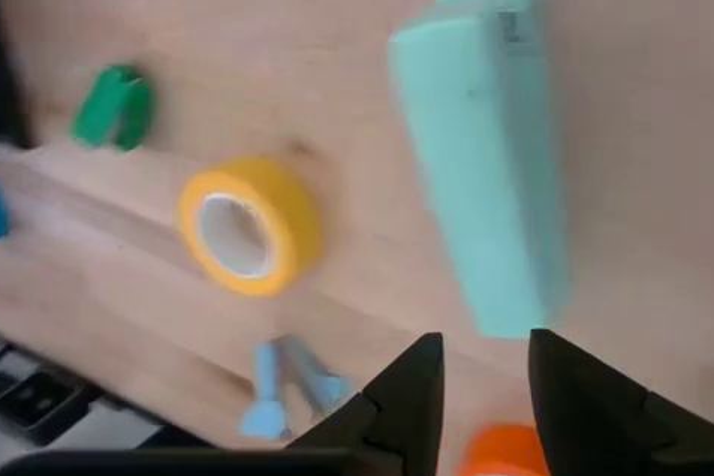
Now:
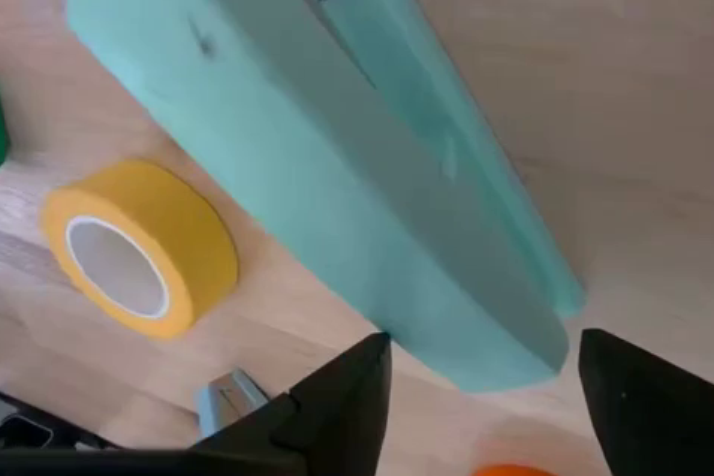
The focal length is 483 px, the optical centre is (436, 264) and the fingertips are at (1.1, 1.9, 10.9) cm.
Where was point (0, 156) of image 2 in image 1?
[137, 140]
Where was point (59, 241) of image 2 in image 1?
[192, 210]
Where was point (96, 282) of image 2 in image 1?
[209, 245]
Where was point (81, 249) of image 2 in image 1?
[208, 218]
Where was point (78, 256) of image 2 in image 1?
[204, 223]
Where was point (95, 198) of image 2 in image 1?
[239, 180]
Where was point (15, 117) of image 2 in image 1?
[160, 111]
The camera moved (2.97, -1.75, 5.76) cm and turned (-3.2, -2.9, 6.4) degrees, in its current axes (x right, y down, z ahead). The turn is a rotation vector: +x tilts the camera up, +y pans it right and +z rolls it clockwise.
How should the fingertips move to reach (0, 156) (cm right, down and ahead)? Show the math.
Same point in image 1: (137, 140)
Lens distortion: small
Corrected for the turn = (137, 140) rotated by (3.2, 2.9, -6.4) degrees = (153, 148)
Disparity in x = 153 - 0 = 153 px
Pixels from centre = 153 - 436 = -283 px
Depth = (focal length × move right - pixels from centre × move ahead) / disparity = (483 × 2.97 - (-283) × 5.76) / 153 = (1434.51 - (-1630.08)) / 153 = 3064.59 / 153 = 20.0 cm
Right of the camera ≈ -18.3 cm
Down from the camera ≈ -4.5 cm
Offset = (right, down, depth) - fingertips = (-18.3, -4.5, 20.0) - (1.1, 1.9, 10.9) = (-19.4, -6.4, 9.1) cm
Between the fingers? no
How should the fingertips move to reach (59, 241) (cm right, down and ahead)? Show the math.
Same point in image 1: (192, 210)
Lens distortion: small
Corrected for the turn = (192, 210) rotated by (3.2, 2.9, -6.4) degrees = (215, 210)
Disparity in x = 215 - 59 = 156 px
Pixels from centre = 215 - 436 = -221 px
Depth = (focal length × move right - pixels from centre × move ahead) / disparity = (483 × 2.97 - (-221) × 5.76) / 156 = (1434.51 - (-1272.96)) / 156 = 2707.47 / 156 = 17.4 cm
Right of the camera ≈ -13.8 cm
Down from the camera ≈ -0.8 cm
Offset = (right, down, depth) - fingertips = (-13.8, -0.8, 17.4) - (1.1, 1.9, 10.9) = (-14.9, -2.7, 6.5) cm
Between the fingers? no
